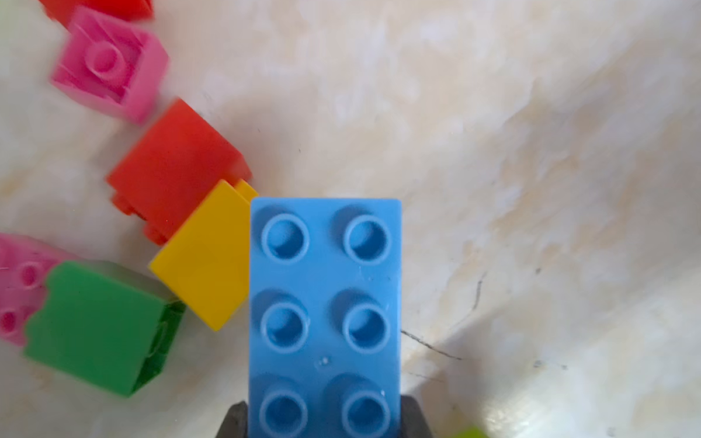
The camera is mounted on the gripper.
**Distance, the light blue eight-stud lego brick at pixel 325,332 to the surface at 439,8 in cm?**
16.6 cm

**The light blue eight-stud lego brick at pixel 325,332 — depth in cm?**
8.1 cm

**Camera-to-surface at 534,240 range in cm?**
18.3 cm

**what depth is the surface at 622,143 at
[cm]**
19.5 cm

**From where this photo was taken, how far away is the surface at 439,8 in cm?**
19.0 cm

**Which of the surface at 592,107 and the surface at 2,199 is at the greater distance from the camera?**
the surface at 592,107

